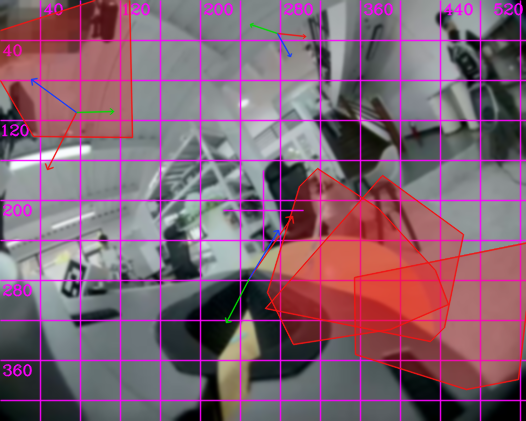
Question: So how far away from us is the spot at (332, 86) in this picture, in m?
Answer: Approximately 3.5 meters.

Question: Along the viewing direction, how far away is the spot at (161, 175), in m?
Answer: Approximately 1.7 meters.

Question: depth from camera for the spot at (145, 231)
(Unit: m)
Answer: Approximately 4.4 meters.

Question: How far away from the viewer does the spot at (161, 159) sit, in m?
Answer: Approximately 2.5 meters.

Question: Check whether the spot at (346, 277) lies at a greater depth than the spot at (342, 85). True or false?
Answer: False.

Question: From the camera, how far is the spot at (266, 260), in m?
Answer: Approximately 0.5 meters.

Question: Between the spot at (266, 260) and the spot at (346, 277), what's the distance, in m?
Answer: Approximately 0.3 meters.

